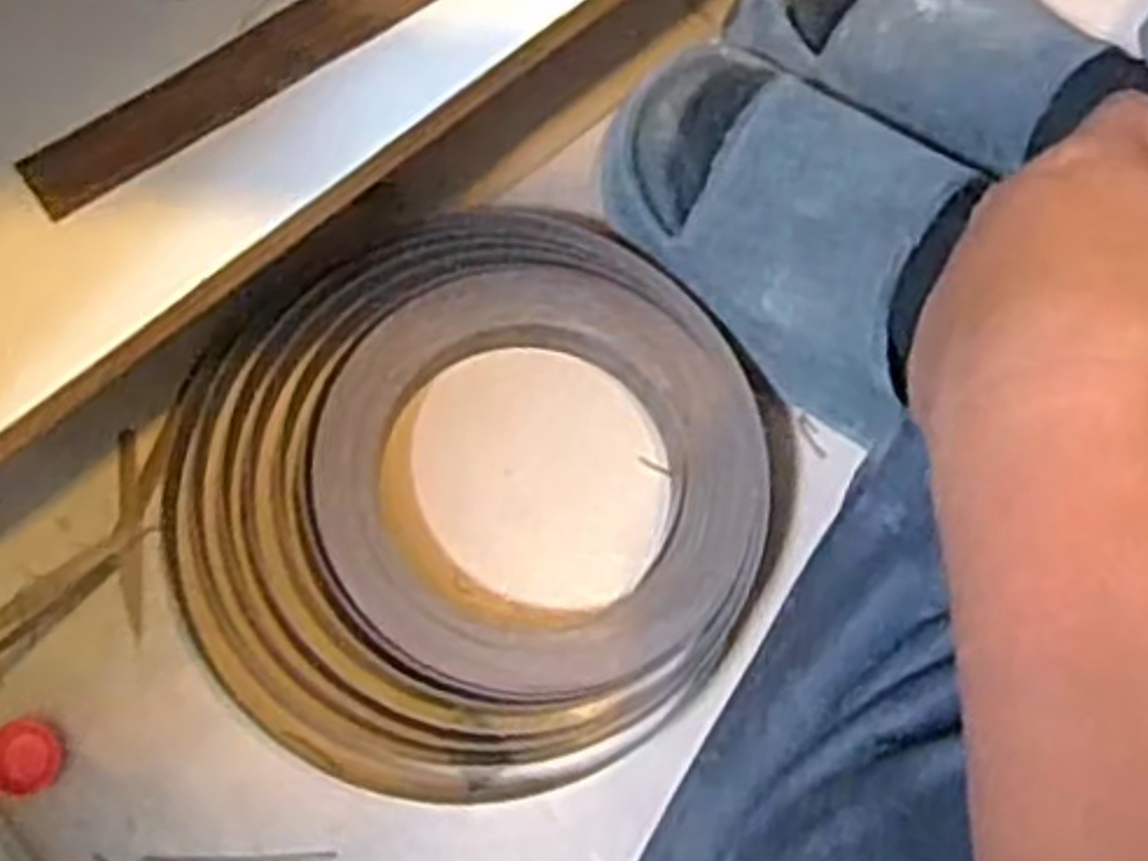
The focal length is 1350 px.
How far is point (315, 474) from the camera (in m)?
0.56
